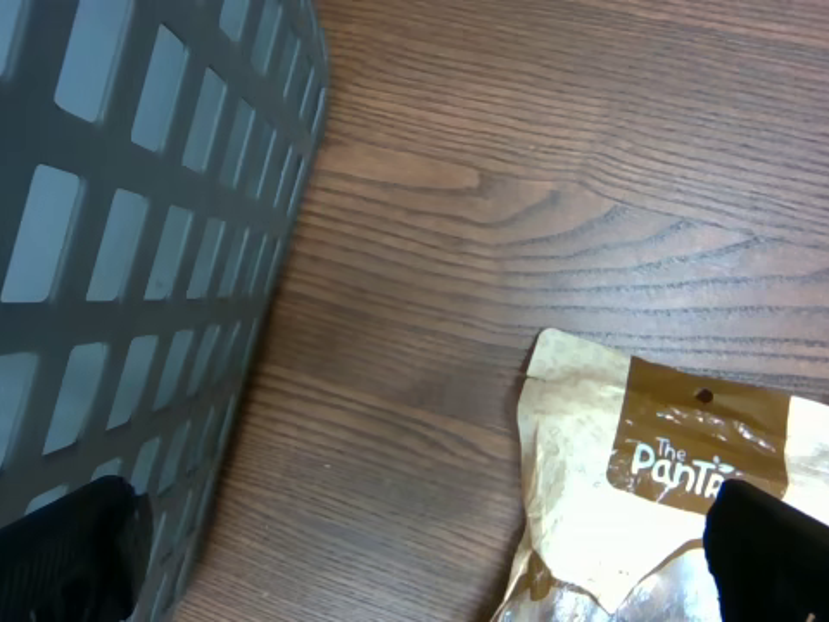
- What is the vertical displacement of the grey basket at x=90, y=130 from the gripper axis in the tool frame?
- 5.6 centimetres up.
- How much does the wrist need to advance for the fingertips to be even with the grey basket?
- About 4.7 centimetres.
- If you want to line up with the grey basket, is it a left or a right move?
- Left.
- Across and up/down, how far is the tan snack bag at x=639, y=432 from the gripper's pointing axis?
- 9.9 centimetres to the right, then 7.9 centimetres down.
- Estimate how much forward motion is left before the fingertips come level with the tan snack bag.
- About 12.2 centimetres.
